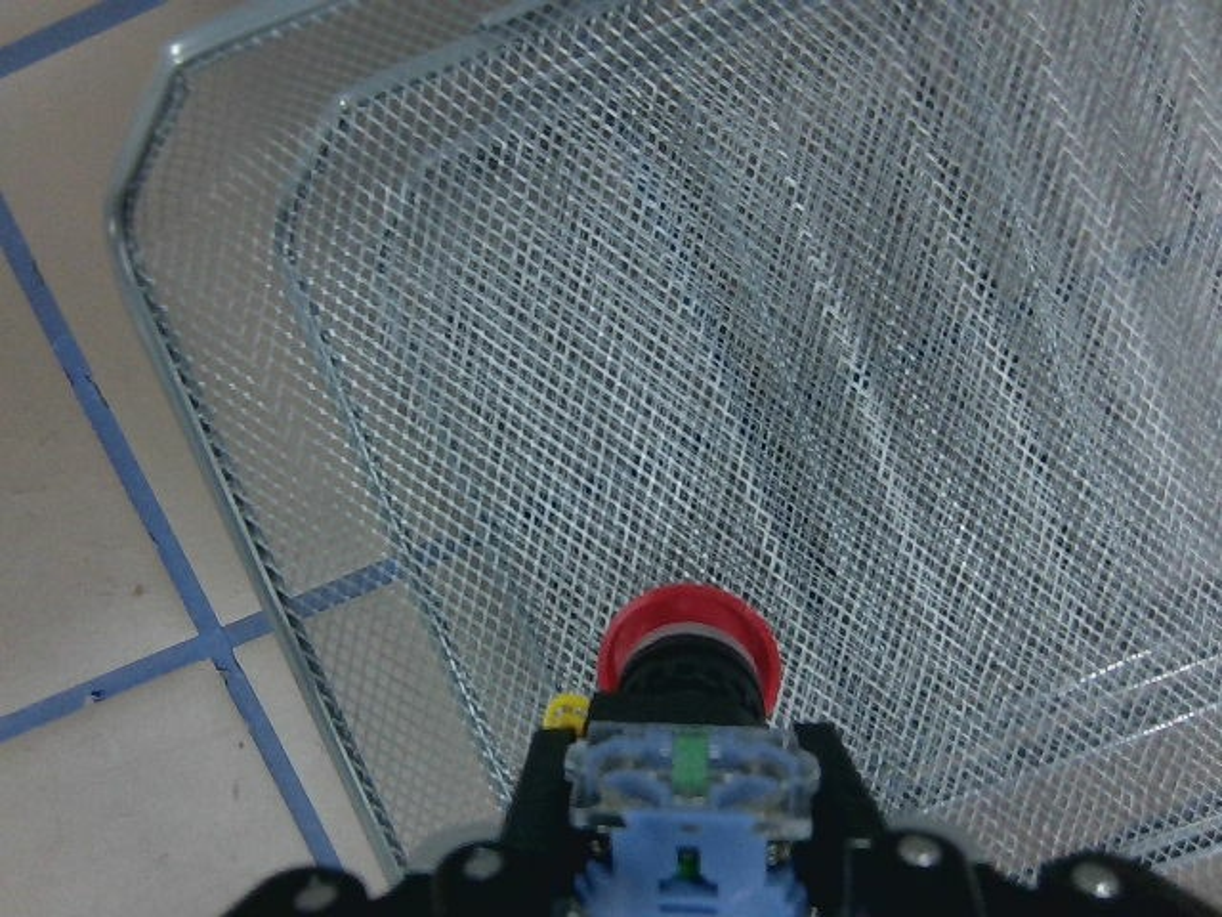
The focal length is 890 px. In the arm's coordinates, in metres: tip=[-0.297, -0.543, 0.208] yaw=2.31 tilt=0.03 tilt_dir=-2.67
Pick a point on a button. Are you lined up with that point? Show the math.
Button: pixel (686, 669)
Where the gripper would land: (680, 778)
Error right in the picture ≈ 0.003 m
Error up in the picture ≈ 0.016 m
Picture right, in the arm's axes = (cos(yaw), sin(yaw)) = (cos(2.31), sin(2.31)) = (-0.674, 0.739)
Picture up, in the arm's axes = (-sin(yaw), cos(yaw)) = (-0.739, -0.674)
Move = error right × picture right + error up × picture up = 0.003 × (-0.674, 0.739) + 0.016 × (-0.739, -0.674) = (-0.014, -0.009) m
Goal = tip + move = (-0.297, -0.543) + (-0.014, -0.009) = (-0.311, -0.552) m
Distance to move = √((-0.014)² + (-0.009)²) = 0.017 m
Lined up (within 0.02 m)? 0.017 < 0.02, so yes
